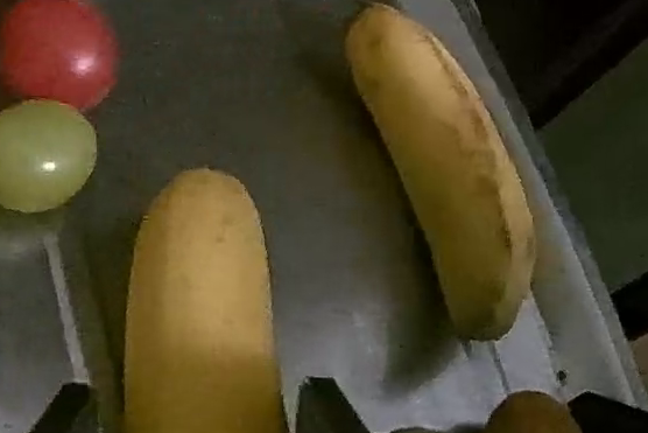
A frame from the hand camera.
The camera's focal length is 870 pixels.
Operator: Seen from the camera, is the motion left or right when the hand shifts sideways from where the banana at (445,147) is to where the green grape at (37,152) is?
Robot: left
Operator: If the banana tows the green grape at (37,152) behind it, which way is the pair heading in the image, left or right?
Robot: right
